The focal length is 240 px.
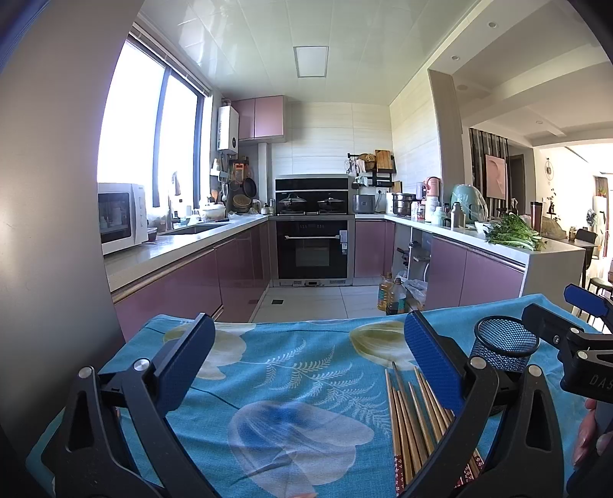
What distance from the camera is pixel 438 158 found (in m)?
1.688

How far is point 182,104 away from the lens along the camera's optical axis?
5.603 feet

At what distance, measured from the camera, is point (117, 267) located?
19.39 inches

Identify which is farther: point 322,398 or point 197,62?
point 197,62

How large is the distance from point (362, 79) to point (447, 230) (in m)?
1.931

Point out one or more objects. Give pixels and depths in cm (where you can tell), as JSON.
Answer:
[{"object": "chopsticks", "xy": [416, 418], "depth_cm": 19.1}, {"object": "holder", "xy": [506, 347]}]

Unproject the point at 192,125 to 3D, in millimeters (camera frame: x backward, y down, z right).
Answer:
(-1996, -1266, -1204)

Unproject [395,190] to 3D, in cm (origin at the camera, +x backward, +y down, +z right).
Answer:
(-278.3, -71.9, 109.7)

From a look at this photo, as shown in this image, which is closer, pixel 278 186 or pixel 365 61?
pixel 365 61

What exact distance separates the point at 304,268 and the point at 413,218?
1257 millimetres

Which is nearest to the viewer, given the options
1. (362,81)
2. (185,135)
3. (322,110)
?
(185,135)

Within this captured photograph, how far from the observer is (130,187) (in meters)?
0.671

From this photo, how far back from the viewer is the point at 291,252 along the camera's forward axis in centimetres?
252.7

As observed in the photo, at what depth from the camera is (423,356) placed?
0.280 ft

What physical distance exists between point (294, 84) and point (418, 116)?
1.387 m

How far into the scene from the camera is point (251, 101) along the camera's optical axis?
97.24 inches

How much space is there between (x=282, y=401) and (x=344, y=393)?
0.247ft

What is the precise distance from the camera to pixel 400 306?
5.899 ft
